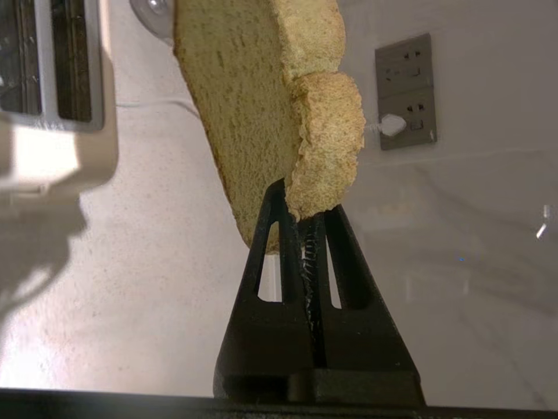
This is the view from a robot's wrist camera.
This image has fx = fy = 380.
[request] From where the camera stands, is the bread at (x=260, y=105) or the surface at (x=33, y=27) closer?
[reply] The bread at (x=260, y=105)
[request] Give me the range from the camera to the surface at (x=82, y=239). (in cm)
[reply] 47.1 centimetres
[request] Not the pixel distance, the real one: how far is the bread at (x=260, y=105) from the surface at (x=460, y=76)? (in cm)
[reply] 54.4 centimetres
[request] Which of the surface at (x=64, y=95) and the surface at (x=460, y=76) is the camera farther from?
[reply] The surface at (x=460, y=76)
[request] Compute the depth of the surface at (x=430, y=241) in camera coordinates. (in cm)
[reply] 58.1 centimetres
